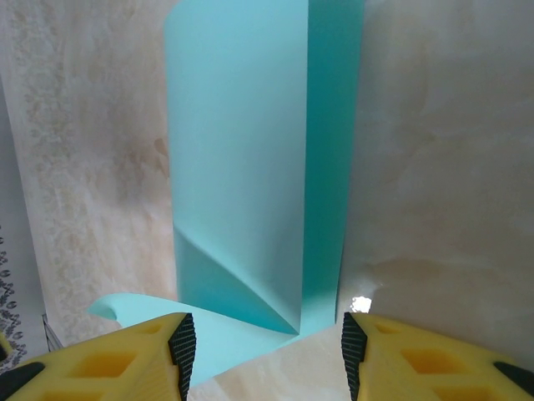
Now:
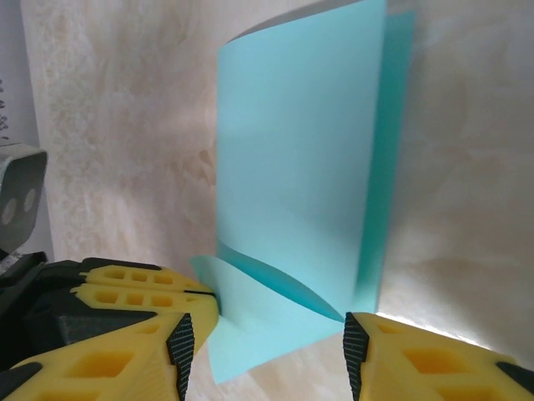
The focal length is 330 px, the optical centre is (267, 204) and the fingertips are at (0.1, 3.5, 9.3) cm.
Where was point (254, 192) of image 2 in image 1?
[207, 184]
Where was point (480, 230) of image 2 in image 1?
[444, 224]
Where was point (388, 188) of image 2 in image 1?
[345, 176]
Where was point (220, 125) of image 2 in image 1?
[171, 109]
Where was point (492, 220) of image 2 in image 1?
[457, 213]
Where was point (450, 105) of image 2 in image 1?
[409, 75]
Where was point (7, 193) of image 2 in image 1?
out of view
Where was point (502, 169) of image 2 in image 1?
[466, 150]
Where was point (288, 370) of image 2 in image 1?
[251, 377]
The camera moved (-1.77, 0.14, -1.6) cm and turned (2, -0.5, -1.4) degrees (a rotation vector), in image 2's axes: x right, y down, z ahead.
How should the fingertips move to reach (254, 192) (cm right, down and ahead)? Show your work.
In image 1: (207, 184)
Lens distortion: small
With the camera's turn undone = (207, 184) rotated by (-2, 0.5, 1.4) degrees = (210, 194)
Disparity in x = 210 − 254 = -44 px
Pixels from centre = 210 − 267 = -57 px
Depth = (focal length × move right − pixels from centre × move ahead) / disparity = (330 × (-1.77) − (-57) × (-1.6)) / (-44) = (-584.1 − 91.2) / (-44) = -675.3 / (-44) = 15.3 cm
Right of the camera = (x − centre x) × depth / focal length = (254 − 267) × 15.3 / 330 = -0.6 cm
Down from the camera = (y − centre y) × depth / focal length = (192 − 204) × 15.3 / 330 = -0.6 cm
From the fingertips = (right, down, depth) − fingertips = (-0.6, -0.6, 15.3) − (0.1, 3.5, 9.3) = (-0.7, -4.1, 6.0) cm
Between the fingers? no
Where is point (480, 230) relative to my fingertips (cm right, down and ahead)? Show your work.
In image 1: (444, 224)
Lens distortion: small
With the camera's turn undone = (444, 224) rotated by (-2, 0.5, 1.4) degrees = (448, 240)
Disparity in x = 448 − 480 = -32 px
Pixels from centre = 448 − 267 = 181 px
Depth = (focal length × move right − pixels from centre × move ahead) / disparity = (330 × (-1.77) − 181 × (-1.6)) / (-32) = (-584.1 − (-289.6)) / (-32) = -294.5 / (-32) = 9.2 cm
Right of the camera = (x − centre x) × depth / focal length = (480 − 267) × 9.2 / 330 = 5.9 cm
Down from the camera = (y − centre y) × depth / focal length = (230 − 204) × 9.2 / 330 = 0.7 cm
From the fingertips = (right, down, depth) − fingertips = (5.9, 0.7, 9.2) − (0.1, 3.5, 9.3) = (5.8, -2.8, -0.1) cm
Between the fingers? no
